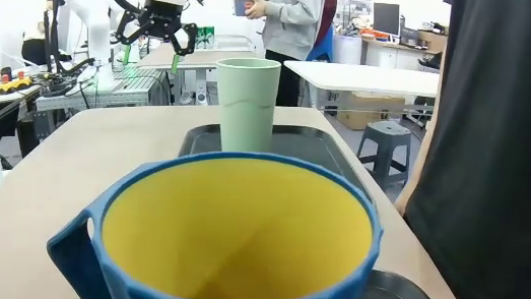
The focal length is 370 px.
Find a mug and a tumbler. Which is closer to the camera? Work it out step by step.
Mug: pixel (239, 276), depth ≈ 14.1 cm
Tumbler: pixel (249, 103), depth ≈ 46.3 cm
Compare the depths: 14.1 < 46.3
Closer: mug
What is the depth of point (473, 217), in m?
0.317
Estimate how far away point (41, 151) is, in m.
0.623
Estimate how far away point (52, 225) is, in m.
0.410
